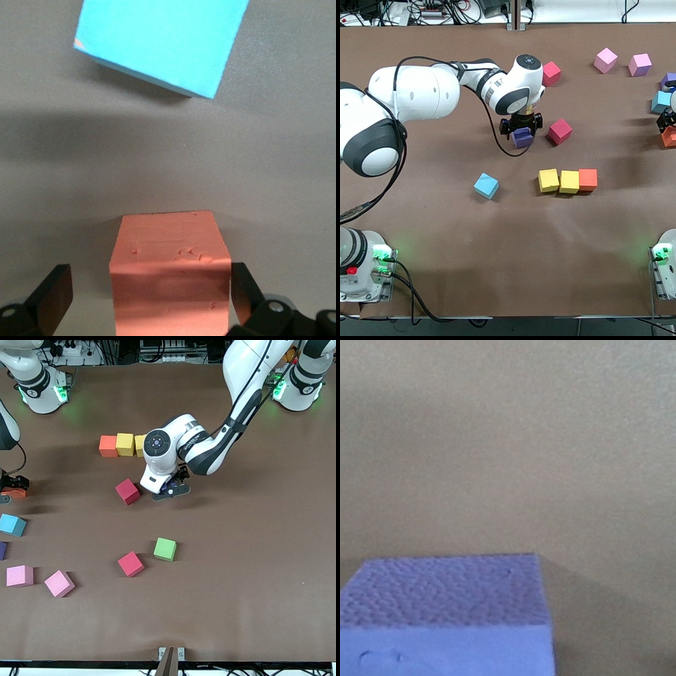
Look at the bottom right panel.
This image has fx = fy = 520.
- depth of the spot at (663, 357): 16.6 cm
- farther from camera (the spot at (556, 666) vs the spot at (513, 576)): The spot at (556, 666)
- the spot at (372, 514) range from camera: 17.4 cm
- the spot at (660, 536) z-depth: 17.7 cm
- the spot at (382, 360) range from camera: 16.4 cm
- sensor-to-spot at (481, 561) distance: 17.1 cm
